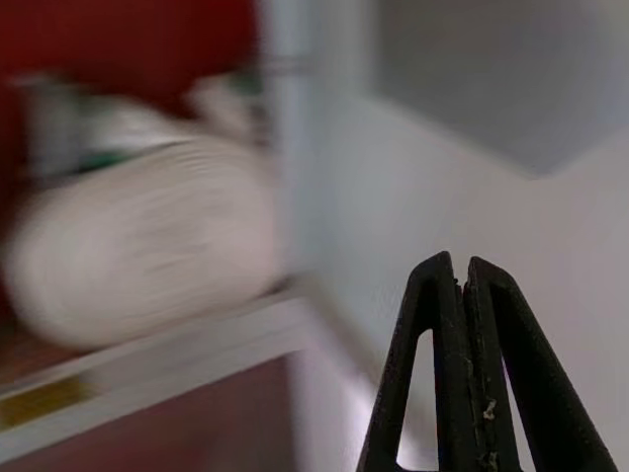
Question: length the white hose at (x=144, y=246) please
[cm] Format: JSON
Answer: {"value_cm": 28.2}

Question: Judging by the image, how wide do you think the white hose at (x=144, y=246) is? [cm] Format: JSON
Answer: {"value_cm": 17.8}

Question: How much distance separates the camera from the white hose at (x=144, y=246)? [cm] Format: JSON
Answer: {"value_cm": 69.4}

